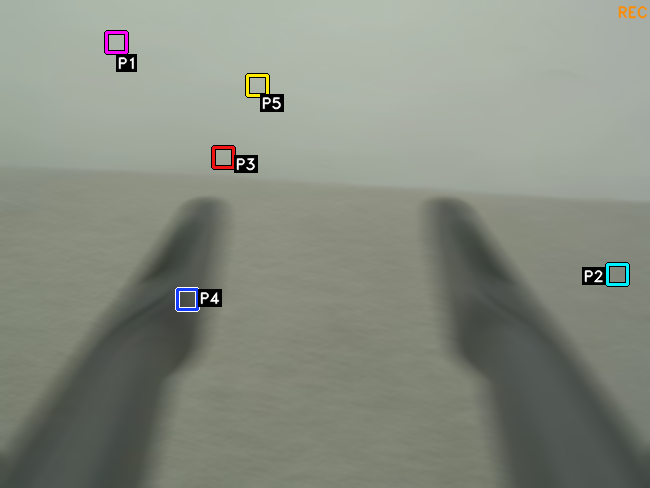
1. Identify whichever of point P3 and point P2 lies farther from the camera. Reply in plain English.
Point P3.
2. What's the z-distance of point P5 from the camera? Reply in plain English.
About 598 millimeters from the camera.
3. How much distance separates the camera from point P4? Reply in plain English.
I'd say 86 millimeters.
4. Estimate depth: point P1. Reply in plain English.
Looks like 594 millimeters.
